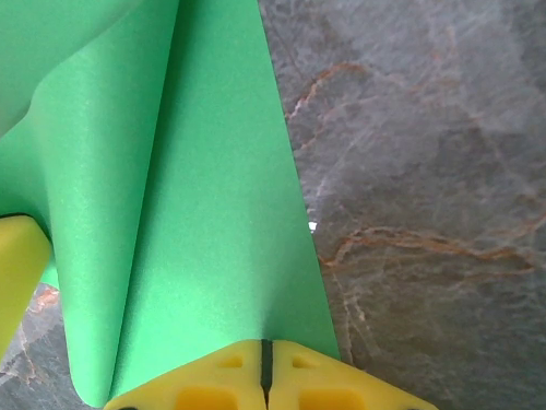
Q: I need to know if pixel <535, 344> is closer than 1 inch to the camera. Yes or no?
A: no
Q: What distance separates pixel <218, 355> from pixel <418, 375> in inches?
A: 1.4
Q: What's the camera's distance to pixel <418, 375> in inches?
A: 2.9
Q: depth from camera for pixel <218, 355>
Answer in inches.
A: 3.2
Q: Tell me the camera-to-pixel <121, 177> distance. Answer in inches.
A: 3.3
